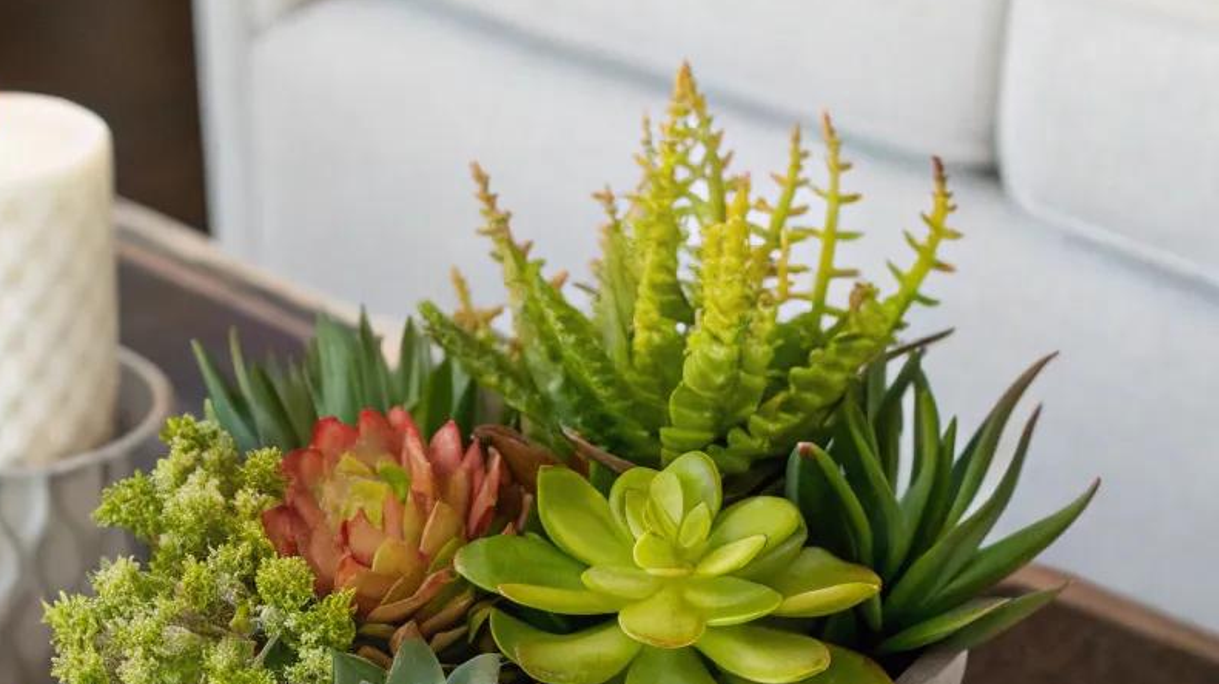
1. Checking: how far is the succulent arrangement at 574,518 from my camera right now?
Roughly 1.30m.
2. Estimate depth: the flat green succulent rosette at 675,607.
Depth: 1.28m.
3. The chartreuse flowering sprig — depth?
Close to 1.28m.
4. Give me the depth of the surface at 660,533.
It's 1.28m away.
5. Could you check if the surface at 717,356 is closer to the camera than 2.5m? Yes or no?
yes
